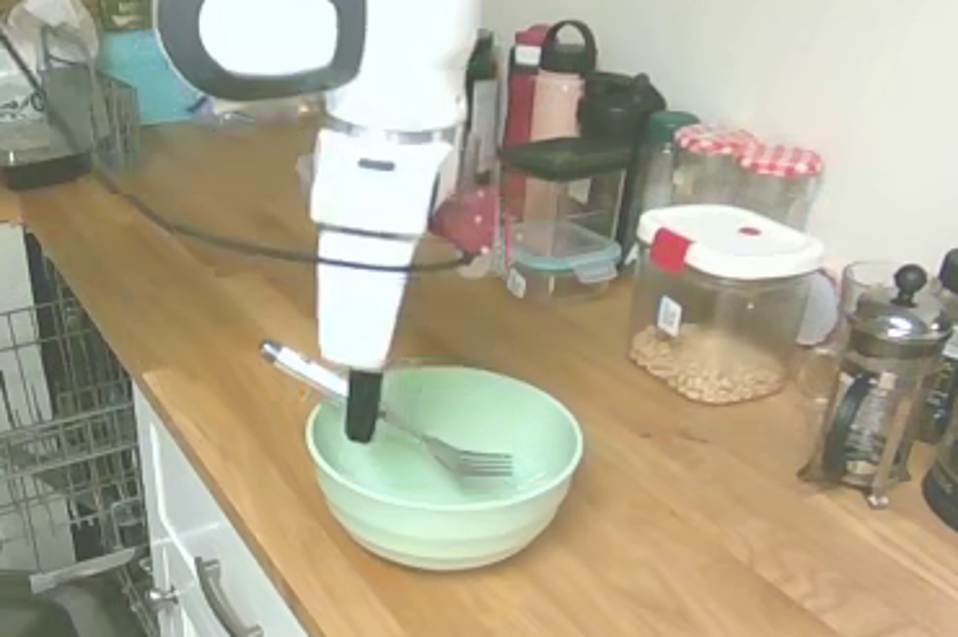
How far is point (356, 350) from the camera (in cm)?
57.8
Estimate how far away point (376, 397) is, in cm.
69.2
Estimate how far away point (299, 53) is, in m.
0.530
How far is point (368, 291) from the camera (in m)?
0.561
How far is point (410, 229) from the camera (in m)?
0.551
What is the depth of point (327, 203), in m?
0.552
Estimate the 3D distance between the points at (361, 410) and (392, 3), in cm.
27.5
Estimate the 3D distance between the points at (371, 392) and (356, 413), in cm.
2.3
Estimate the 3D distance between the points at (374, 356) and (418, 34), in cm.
17.6
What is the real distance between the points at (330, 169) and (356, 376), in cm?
16.3
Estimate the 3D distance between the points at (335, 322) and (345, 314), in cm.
0.8
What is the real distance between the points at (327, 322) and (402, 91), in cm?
13.5
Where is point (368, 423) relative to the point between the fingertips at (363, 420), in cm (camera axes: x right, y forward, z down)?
0.3, -1.0, 0.2
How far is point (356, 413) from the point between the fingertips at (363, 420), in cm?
1.6
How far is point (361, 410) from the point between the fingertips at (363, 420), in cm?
1.8
